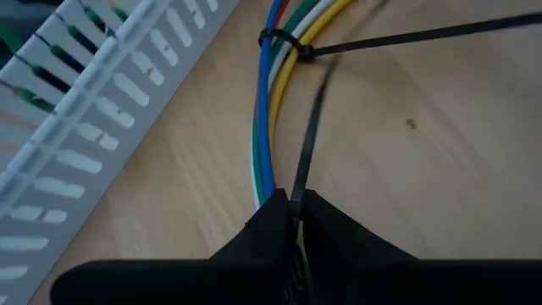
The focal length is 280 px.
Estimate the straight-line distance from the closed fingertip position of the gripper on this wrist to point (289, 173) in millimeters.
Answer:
26

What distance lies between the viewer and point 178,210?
13.8 cm

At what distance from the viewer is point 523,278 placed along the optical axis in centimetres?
3.6

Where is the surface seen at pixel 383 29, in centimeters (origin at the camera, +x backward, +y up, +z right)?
(-15.3, 7.0, 6.2)

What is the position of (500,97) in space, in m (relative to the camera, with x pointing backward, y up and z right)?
(-0.127, 0.027, 0.107)

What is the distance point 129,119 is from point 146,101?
1.3 centimetres

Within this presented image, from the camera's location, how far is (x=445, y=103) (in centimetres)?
13.1

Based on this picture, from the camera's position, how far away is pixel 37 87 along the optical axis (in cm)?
14.4

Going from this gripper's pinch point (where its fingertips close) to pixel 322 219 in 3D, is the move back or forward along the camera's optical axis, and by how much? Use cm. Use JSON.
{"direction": "back", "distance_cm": 3.1}

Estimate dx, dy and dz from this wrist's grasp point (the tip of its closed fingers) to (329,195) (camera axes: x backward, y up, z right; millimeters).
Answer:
(-17, 0, 16)

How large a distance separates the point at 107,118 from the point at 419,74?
0.156 meters

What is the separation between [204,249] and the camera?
12.9 cm

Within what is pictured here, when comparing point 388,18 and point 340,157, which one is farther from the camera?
point 388,18

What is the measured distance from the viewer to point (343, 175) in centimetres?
12.8

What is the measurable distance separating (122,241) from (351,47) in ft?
0.515

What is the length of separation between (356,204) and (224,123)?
0.080 m

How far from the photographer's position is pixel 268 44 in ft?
0.503

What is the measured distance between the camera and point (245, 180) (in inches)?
5.37

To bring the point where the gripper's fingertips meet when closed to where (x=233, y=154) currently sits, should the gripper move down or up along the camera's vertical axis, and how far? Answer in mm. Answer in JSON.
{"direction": "up", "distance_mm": 19}

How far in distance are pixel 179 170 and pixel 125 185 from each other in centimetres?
3.2

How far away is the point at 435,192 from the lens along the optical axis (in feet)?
0.388

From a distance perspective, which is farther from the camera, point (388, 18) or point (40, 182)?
point (388, 18)

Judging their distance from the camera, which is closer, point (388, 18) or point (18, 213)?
point (18, 213)

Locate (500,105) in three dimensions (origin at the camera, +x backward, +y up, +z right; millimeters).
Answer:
(-126, 23, 105)

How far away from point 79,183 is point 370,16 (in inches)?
7.06
